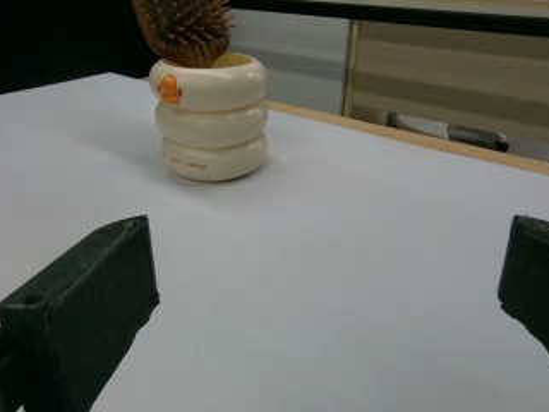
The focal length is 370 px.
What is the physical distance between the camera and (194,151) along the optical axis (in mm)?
326

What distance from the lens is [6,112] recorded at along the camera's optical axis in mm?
504

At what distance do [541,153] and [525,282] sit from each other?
2142mm

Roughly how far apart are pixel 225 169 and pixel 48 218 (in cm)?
14.2

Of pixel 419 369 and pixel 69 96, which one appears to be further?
pixel 69 96

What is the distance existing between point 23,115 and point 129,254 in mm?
521

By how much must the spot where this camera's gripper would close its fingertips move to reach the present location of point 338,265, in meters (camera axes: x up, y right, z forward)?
(-0.033, 0.029, 0.137)

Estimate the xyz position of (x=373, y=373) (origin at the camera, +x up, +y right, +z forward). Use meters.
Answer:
(-0.082, 0.049, 0.180)

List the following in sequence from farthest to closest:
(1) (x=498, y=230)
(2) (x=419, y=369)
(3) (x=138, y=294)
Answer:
(1) (x=498, y=230) → (2) (x=419, y=369) → (3) (x=138, y=294)

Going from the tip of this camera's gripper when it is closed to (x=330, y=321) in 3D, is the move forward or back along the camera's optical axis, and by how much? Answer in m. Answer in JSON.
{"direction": "forward", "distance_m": 0.096}

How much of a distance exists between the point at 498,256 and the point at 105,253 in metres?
0.26

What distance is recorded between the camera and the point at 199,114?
310 mm

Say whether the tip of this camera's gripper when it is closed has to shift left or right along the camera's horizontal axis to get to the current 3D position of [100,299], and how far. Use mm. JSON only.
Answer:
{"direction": "left", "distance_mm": 47}

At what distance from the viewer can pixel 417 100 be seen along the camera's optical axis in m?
1.41

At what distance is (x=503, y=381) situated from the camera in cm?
17.4

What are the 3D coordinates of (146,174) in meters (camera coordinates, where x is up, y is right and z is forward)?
(0.030, -0.120, 0.359)

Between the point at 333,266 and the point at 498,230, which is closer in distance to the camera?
the point at 333,266

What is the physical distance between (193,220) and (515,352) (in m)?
0.23

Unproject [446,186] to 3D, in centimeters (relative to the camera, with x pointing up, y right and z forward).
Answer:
(1.9, 16.2, 34.2)

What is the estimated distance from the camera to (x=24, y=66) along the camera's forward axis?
0.83 m

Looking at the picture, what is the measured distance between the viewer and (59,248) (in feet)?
0.86

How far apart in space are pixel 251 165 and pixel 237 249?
0.355 feet

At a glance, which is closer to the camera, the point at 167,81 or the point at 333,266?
the point at 333,266

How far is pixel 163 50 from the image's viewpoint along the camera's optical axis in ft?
1.05

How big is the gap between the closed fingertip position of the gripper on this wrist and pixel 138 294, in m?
0.05

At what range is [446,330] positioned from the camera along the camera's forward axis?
0.20 meters

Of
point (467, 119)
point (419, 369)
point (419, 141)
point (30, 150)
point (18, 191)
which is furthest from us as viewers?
point (467, 119)
